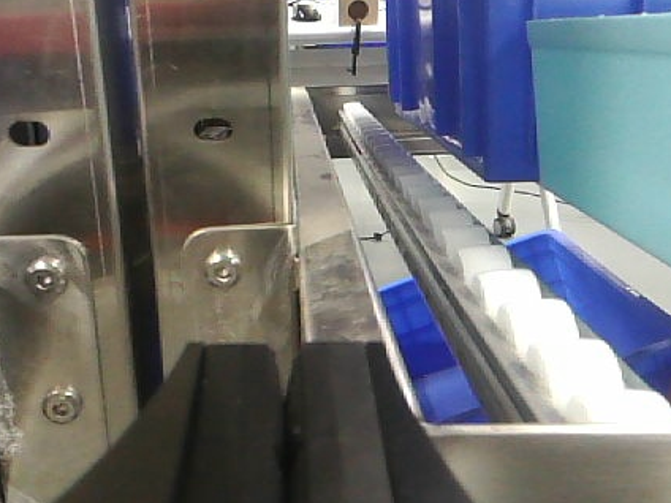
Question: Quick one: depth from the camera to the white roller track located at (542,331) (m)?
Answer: 0.310m

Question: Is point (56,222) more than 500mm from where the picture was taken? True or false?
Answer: false

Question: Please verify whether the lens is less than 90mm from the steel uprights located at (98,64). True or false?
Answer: false

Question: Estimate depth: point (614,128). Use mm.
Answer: 365mm

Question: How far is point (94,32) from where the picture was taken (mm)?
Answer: 200mm

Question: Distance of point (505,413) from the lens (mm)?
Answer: 297mm

